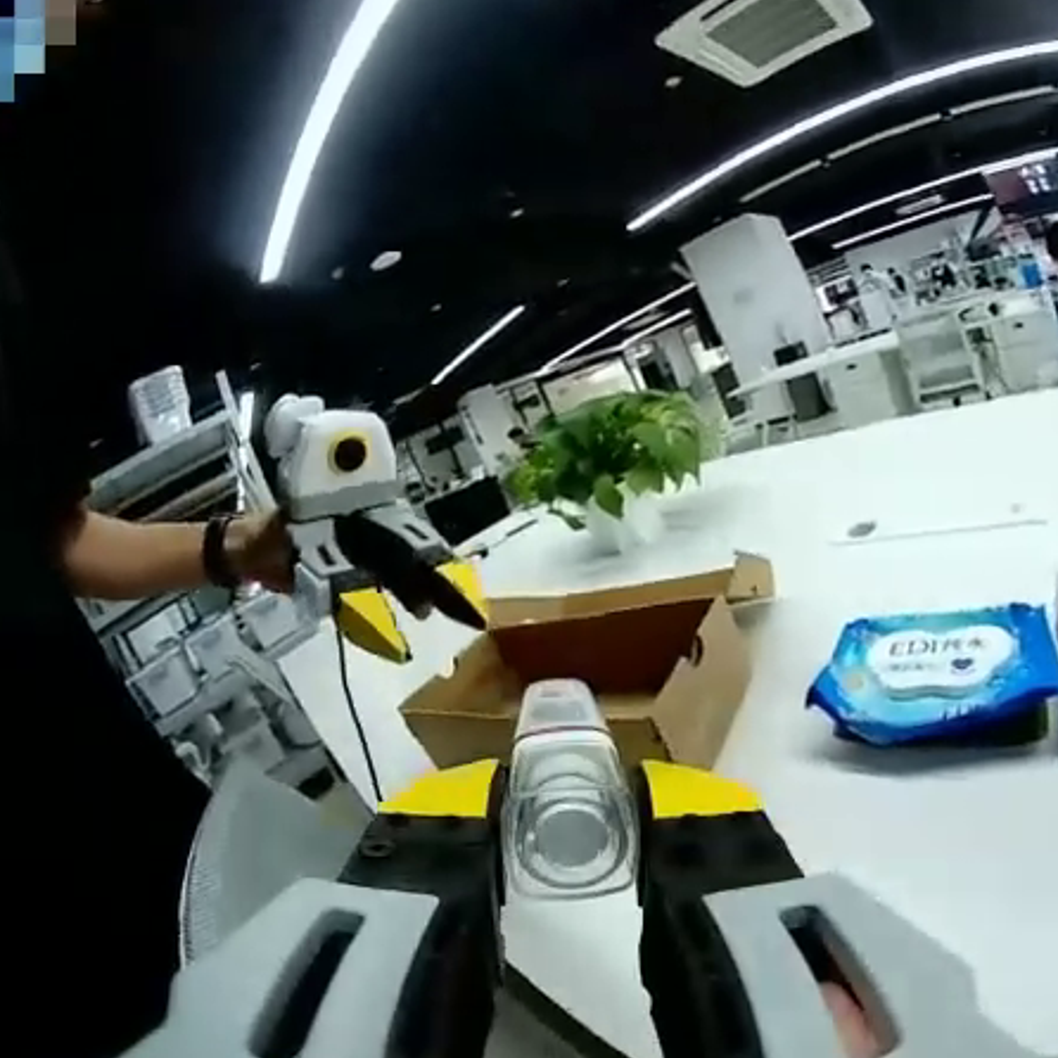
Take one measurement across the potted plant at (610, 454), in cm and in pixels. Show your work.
True span ≈ 21.8 cm
Opposite edges: (557, 418), (661, 489)
Span in the image = √((661 − 557)² + (489 − 418)²) = 126 px
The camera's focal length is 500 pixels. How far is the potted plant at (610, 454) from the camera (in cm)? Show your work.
Depth = focal length × true span ÷ span in the image = 500 × 21.8 ÷ 126 = 86.5 cm
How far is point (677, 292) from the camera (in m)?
5.199
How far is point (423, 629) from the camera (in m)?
1.051
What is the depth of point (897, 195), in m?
3.796
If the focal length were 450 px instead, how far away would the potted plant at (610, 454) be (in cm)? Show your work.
Depth = focal length × true span ÷ span in the image = 450 × 21.8 ÷ 126 = 77.9 cm
